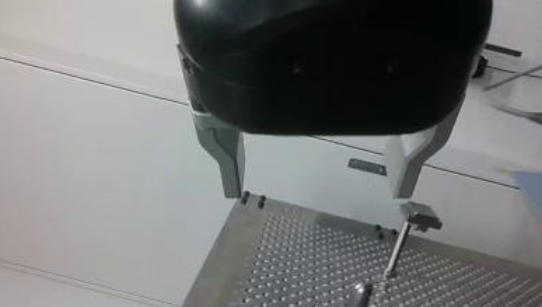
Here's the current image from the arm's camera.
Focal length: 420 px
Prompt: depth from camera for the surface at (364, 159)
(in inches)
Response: 46.4 inches

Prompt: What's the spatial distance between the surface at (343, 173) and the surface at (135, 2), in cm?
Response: 84.7 centimeters

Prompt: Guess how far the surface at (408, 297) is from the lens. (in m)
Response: 0.555 meters

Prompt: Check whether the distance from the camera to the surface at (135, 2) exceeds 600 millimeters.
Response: Yes

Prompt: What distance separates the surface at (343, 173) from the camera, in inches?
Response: 47.2 inches

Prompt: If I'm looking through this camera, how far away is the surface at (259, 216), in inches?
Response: 27.0 inches

